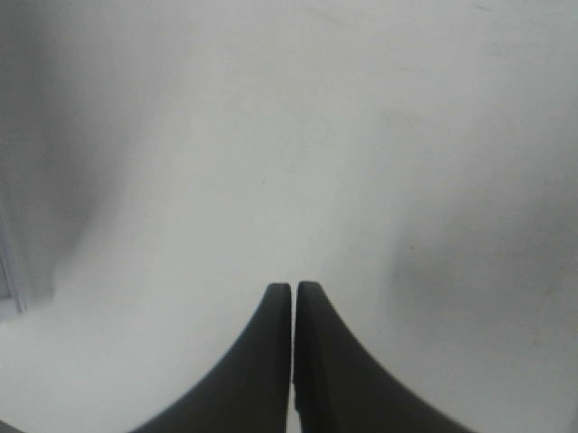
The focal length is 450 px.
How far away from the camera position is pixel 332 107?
222 millimetres

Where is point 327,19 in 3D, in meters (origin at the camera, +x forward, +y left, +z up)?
(0.226, -0.019, 0.090)

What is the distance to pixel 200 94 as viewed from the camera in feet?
0.795

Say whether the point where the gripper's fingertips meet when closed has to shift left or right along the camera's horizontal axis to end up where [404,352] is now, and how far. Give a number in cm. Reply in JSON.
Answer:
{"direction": "right", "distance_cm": 5.2}

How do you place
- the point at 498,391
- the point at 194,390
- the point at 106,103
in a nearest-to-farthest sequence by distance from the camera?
1. the point at 194,390
2. the point at 498,391
3. the point at 106,103

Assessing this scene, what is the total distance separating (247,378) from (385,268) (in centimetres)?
14.6

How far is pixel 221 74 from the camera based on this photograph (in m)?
0.240

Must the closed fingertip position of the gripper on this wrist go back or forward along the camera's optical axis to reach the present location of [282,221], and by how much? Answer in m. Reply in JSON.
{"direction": "forward", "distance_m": 0.105}

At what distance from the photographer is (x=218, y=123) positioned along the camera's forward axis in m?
0.238

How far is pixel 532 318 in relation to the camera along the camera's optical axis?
0.634 ft

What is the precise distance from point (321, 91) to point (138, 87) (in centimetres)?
10.4

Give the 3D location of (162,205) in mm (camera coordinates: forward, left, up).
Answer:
(244, 69, -3)

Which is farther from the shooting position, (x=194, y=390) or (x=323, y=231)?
(x=323, y=231)

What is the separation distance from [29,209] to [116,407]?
4.88 inches

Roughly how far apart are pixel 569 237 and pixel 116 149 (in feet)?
0.747

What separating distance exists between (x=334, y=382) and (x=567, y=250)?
16.1cm

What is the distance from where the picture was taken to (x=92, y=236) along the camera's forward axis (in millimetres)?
255

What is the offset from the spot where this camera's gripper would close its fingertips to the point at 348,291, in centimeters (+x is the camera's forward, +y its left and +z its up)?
(9.4, -2.8, -1.3)

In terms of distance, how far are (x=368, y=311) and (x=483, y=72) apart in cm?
12.1

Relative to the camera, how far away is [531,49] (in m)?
0.200

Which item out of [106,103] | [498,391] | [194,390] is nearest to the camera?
[194,390]

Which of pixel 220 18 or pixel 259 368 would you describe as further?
pixel 220 18

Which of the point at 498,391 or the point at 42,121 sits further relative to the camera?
the point at 42,121

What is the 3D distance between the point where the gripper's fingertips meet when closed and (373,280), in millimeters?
99

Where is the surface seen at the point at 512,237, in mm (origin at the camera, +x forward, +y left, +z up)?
(197, -97, -17)

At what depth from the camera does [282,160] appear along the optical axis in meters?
0.227

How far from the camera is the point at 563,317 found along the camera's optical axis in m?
0.190
